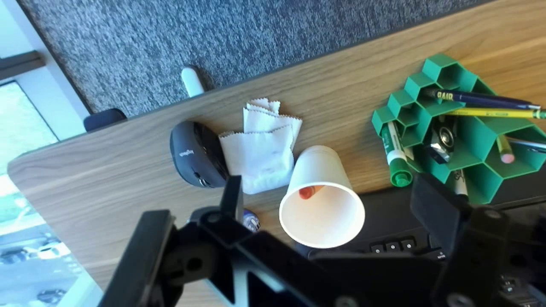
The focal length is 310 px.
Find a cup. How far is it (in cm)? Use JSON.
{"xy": [317, 166], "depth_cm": 34.7}
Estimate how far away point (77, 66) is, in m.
1.178
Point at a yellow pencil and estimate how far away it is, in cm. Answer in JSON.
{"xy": [490, 112], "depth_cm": 27.7}
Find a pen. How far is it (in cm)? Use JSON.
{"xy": [387, 143], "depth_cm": 32.5}
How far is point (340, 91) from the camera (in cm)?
37.0
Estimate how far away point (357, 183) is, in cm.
42.7
